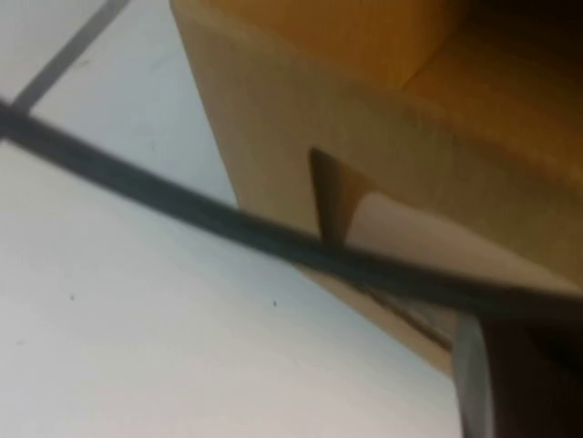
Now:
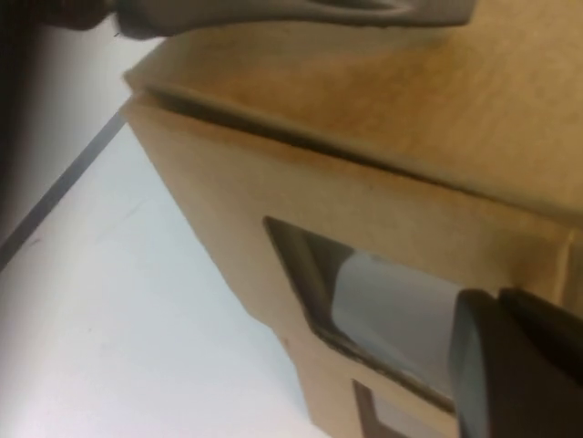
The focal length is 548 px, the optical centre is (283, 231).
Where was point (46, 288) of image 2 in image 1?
[101, 111]
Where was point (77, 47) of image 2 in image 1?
out of view
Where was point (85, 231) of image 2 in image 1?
[136, 62]
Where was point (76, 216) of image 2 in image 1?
[125, 48]
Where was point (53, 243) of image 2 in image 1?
[103, 70]
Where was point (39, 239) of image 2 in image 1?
[88, 65]
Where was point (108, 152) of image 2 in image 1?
out of view
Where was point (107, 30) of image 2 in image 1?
out of view
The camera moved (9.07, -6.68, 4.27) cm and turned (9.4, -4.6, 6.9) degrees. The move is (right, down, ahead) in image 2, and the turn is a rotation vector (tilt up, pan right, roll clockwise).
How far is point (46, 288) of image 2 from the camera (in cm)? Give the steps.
Match in image 1: (101, 111)
Lens distortion: small
Corrected for the turn = (101, 111) rotated by (-9.4, 4.6, -6.9) degrees = (144, 223)
Shift in x = 144 − 46 = 98 px
Pixels from centre = 144 − 283 = -139 px
Depth = (focal length × move right − pixels from centre × move ahead) ÷ shift = (548 × 9.07 − (-139) × 4.27) ÷ 98 = (4970.36 − (-593.53)) ÷ 98 = 5563.89 ÷ 98 = 56.8 cm
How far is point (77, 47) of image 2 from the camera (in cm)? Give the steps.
Match in image 1: out of view, so can't triangulate
Depth ≈ 94.3 cm
